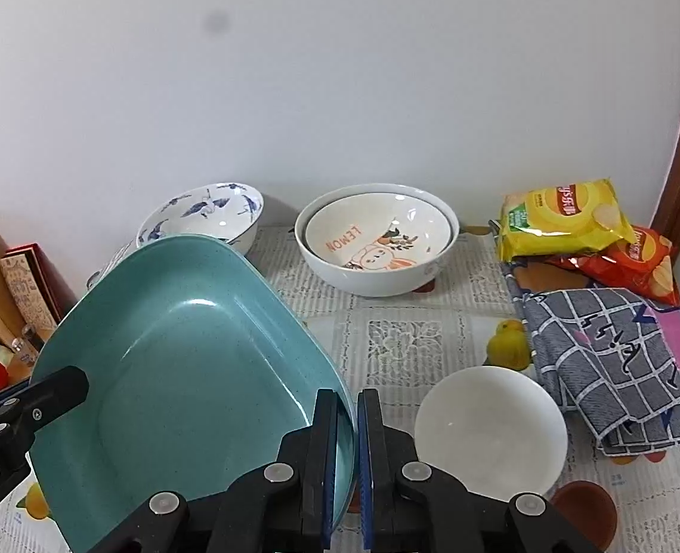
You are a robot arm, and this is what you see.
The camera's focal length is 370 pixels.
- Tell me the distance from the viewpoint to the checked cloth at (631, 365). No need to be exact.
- Around 11 inches
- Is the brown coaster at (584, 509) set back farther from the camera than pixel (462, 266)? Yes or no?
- No
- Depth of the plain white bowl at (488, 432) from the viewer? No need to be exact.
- Around 11 inches
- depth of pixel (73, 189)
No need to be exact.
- Around 22 inches
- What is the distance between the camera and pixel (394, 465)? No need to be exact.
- Around 3 inches
